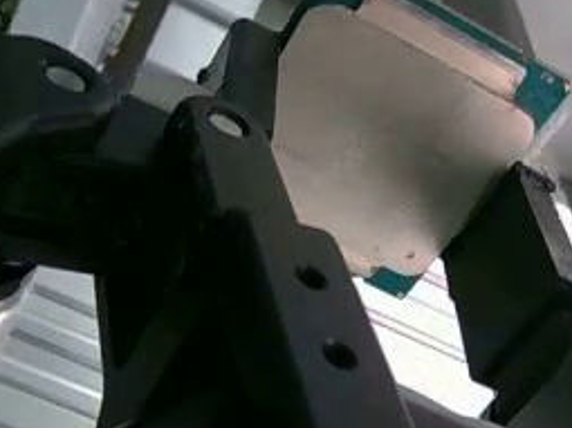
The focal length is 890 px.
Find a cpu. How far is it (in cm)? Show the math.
Location: (404, 126)
Endpoints: (278, 59), (486, 189)
Size in the image = √((486 − 278)² + (189 − 59)²) = 245 px
True size ≈ 4.1 cm
Distance from the camera = focal length × true size ÷ size in the image = 890 × 4.1 ÷ 245 = 14.9 cm
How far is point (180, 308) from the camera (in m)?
0.093
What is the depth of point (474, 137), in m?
0.143
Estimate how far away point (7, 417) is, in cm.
55.5
